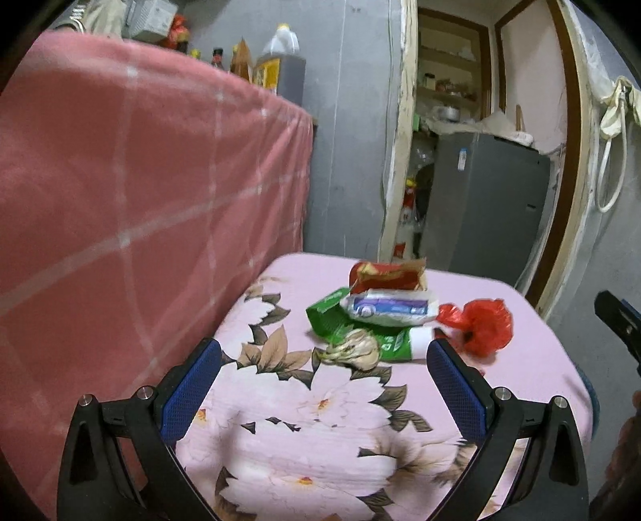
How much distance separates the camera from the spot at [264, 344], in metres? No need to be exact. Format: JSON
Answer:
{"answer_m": 0.22}
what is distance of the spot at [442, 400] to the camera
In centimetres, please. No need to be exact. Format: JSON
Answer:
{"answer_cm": 17}
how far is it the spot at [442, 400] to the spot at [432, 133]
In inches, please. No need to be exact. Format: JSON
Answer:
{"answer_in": 71}
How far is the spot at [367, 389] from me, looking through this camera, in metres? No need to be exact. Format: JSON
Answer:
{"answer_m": 0.19}
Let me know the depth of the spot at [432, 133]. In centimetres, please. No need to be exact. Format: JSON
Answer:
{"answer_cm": 142}
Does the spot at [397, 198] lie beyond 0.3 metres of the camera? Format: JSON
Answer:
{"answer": true}
